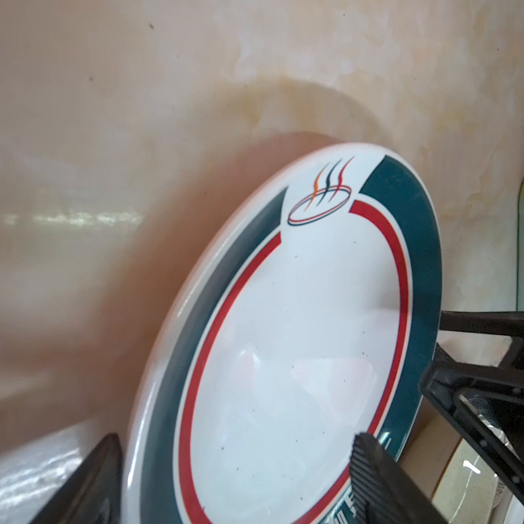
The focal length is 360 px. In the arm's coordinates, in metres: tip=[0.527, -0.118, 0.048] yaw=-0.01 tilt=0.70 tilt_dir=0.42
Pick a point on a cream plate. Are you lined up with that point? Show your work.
Cream plate: pixel (292, 352)
Going straight down, the gripper lands at: (191, 408)
Gap right in the image ~ 0.050 m
Gap up in the image ~ 0.000 m
Image right, in the arm's axes = (cos(yaw), sin(yaw)) = (cos(-0.01), sin(-0.01)) = (1.000, -0.010)
Image up, in the arm's axes = (-sin(yaw), cos(yaw)) = (0.010, 1.000)
Move = gap right * image right + gap up * image up = 0.050 * (1.000, -0.010) + 0.000 * (0.010, 1.000) = (0.050, -0.001) m
New position = tip + move = (0.527, -0.118) + (0.050, -0.001) = (0.577, -0.119) m
Distance to move = sqrt(0.050**2 + (-0.001)**2) = 0.050 m
Lined up (within 0.02 m)? 0.050 >= 0.02, so no
